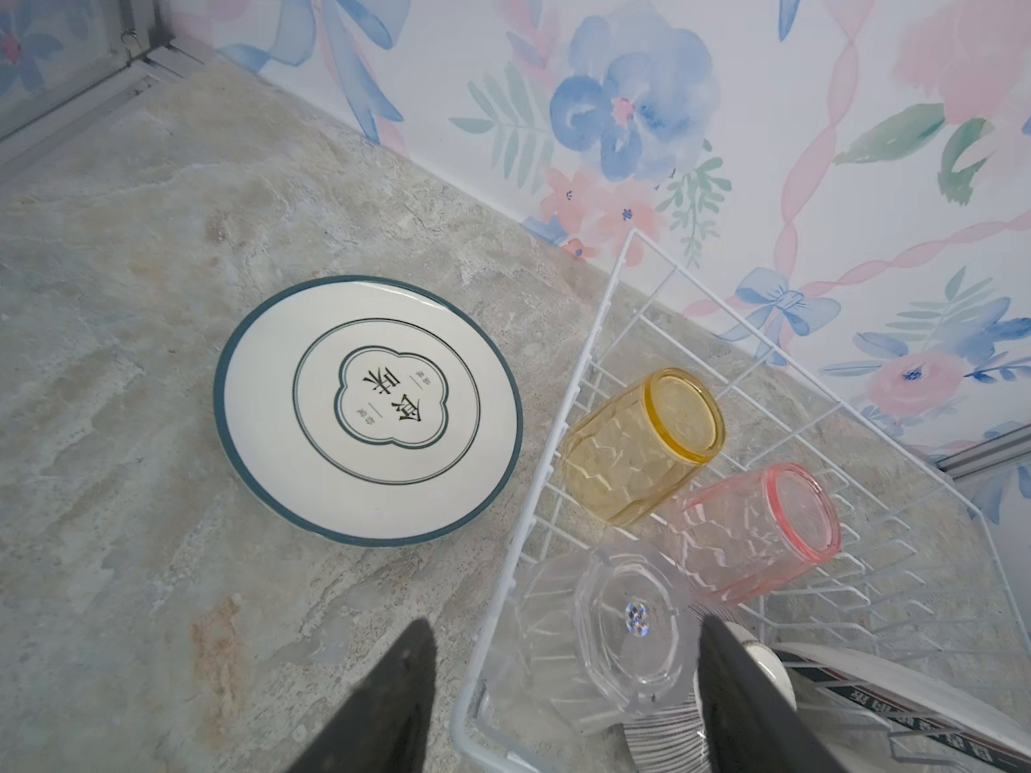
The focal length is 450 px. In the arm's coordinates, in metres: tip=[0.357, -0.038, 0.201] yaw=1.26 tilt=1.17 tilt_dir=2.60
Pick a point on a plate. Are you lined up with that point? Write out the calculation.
Plate: pixel (371, 417)
Going straight down, the gripper lands at: (380, 706)
Gap right in the image ~ -0.041 m
Gap up in the image ~ 0.142 m
Image right, in the arm's axes = (cos(yaw), sin(yaw)) = (cos(1.26), sin(1.26)) = (0.306, 0.952)
Image up, in the arm's axes = (-sin(yaw), cos(yaw)) = (-0.952, 0.306)
Move = gap right * image right + gap up * image up = -0.041 * (0.306, 0.952) + 0.142 * (-0.952, 0.306) = (-0.148, 0.004) m
Goal = tip + move = (0.357, -0.038) + (-0.148, 0.004) = (0.209, -0.034) m
Length of the move = sqrt((-0.148)**2 + 0.004**2) = 0.148 m
Lined up (within 0.02 m)? 0.148 >= 0.02, so no
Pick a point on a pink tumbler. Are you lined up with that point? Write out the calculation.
Pink tumbler: pixel (752, 530)
Going straight down, the gripper lands at: (380, 706)
Gap right in the image ~ 0.197 m
Gap up in the image ~ 0.087 m
Image right, in the arm's axes = (cos(yaw), sin(yaw)) = (cos(1.26), sin(1.26)) = (0.306, 0.952)
Image up, in the arm's axes = (-sin(yaw), cos(yaw)) = (-0.952, 0.306)
Move = gap right * image right + gap up * image up = 0.197 * (0.306, 0.952) + 0.087 * (-0.952, 0.306) = (-0.023, 0.214) m
Goal = tip + move = (0.357, -0.038) + (-0.023, 0.214) = (0.334, 0.176) m
Length of the move = sqrt((-0.023)**2 + 0.214**2) = 0.215 m
Lined up (within 0.02 m)? 0.215 >= 0.02, so no
